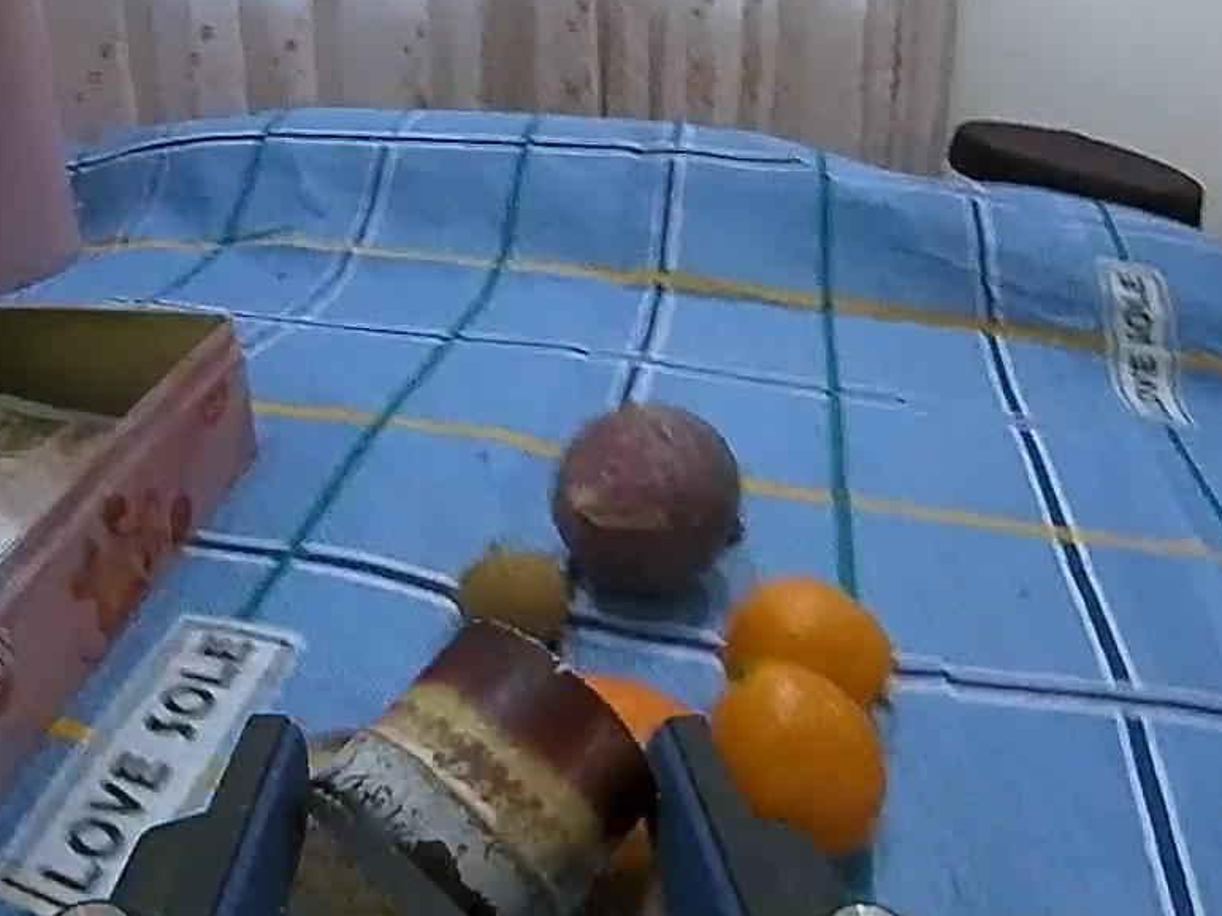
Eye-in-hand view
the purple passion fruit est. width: 4.8 cm.
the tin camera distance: 22.5 cm.
